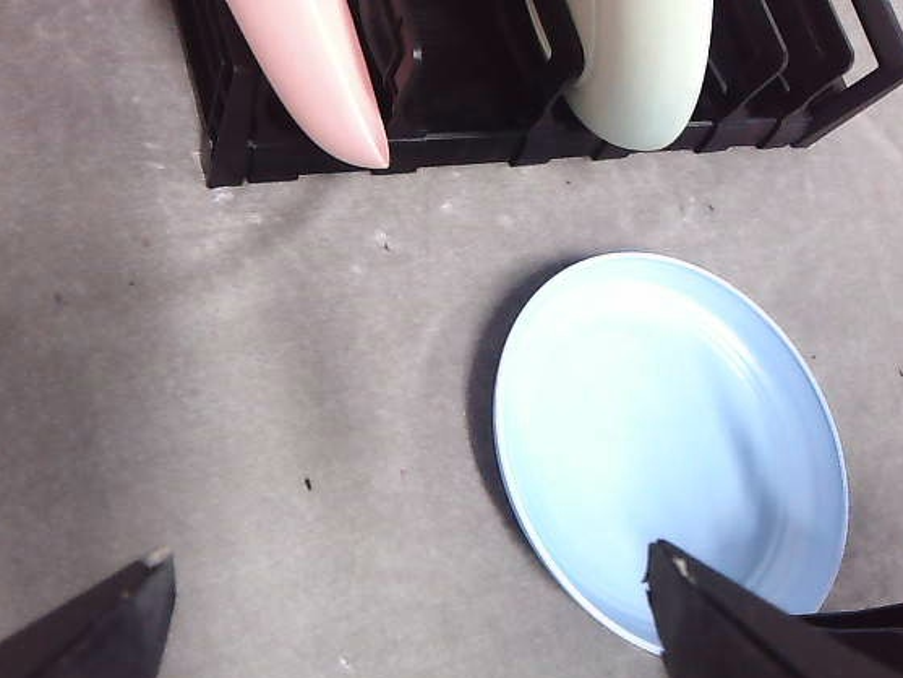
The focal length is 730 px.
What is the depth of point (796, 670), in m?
0.082
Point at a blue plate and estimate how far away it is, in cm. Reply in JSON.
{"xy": [667, 438], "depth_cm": 38.8}
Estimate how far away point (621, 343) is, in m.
0.392
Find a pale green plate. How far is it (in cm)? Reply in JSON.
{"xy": [637, 65], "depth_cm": 29.2}
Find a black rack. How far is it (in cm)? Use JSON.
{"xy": [467, 138], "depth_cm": 36.7}
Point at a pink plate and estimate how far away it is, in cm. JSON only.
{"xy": [313, 75], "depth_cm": 23.9}
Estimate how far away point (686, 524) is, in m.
0.377
